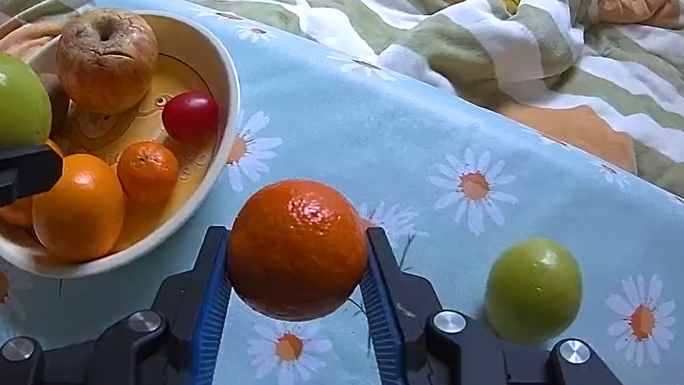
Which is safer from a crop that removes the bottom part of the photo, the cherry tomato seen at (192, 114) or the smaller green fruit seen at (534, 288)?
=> the cherry tomato
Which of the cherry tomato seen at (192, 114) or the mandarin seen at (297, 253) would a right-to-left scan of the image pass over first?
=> the mandarin
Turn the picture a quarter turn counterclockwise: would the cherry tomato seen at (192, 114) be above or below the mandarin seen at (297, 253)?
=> below
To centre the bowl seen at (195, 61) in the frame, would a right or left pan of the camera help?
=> left
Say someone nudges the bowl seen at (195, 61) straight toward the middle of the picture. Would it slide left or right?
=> right
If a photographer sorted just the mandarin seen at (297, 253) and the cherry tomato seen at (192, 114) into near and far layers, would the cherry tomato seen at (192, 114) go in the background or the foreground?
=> the background
